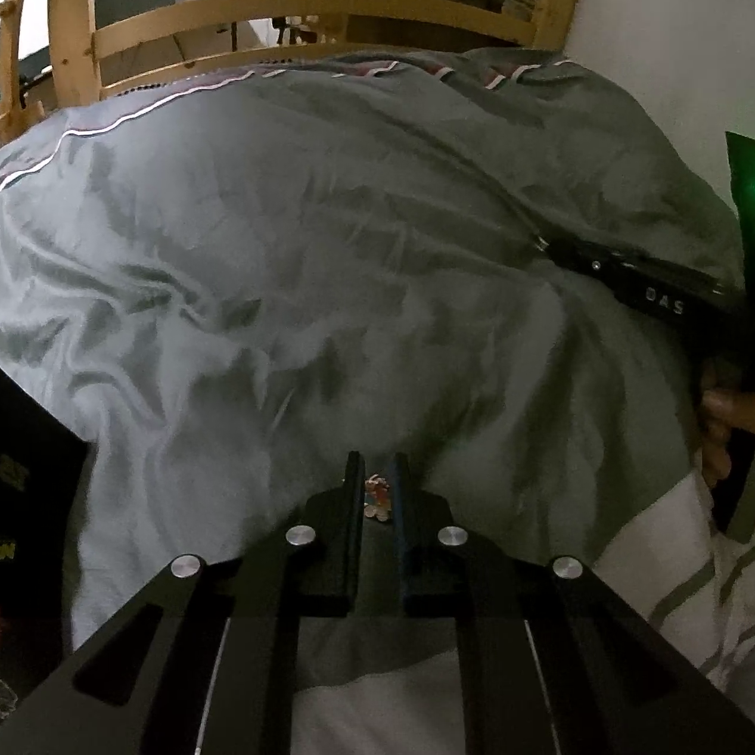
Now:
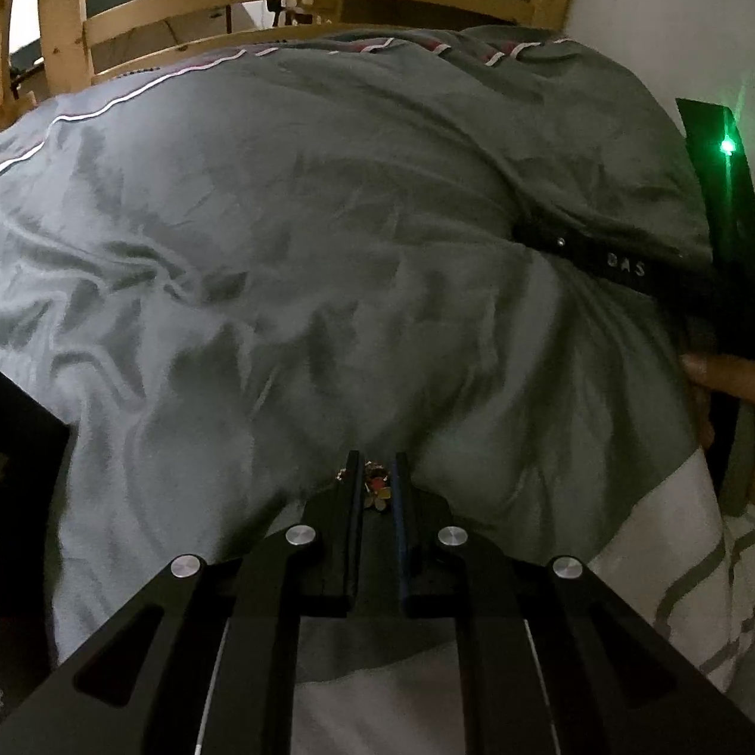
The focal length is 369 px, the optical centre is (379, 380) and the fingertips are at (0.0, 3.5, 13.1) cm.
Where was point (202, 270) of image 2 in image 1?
[217, 296]
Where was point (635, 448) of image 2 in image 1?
[629, 470]
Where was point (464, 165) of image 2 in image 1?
[469, 192]
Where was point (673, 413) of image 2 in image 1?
[671, 437]
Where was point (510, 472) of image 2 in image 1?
[511, 491]
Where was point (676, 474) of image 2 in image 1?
[670, 493]
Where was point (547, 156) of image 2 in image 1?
[549, 182]
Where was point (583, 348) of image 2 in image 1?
[583, 376]
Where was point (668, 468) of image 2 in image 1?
[663, 487]
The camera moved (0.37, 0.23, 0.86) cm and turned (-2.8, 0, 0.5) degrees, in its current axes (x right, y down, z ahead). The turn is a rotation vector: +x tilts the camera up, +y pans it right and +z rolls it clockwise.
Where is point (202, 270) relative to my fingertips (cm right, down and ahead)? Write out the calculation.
In image 1: (217, 296)
Lens distortion: too large to triangulate
Estimated depth ≈ 14.7 cm
Right of the camera ≈ -8.0 cm
Down from the camera ≈ -4.9 cm
Offset = (right, down, depth) − fingertips = (-8.0, -4.9, 14.7) − (0.0, 3.5, 13.1) = (-8.0, -8.4, 1.6) cm
Is that point where the fingertips would close? no
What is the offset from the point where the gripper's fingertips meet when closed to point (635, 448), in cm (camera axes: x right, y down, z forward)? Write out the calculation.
In image 1: (629, 470)
Lens distortion: too large to triangulate
Estimated depth ≈ 13.3 cm
Right of the camera ≈ 11.4 cm
Down from the camera ≈ 3.0 cm
Offset = (right, down, depth) − fingertips = (11.4, 3.0, 13.3) − (0.0, 3.5, 13.1) = (11.4, -0.5, 0.2) cm
Is that point where the fingertips would close? no
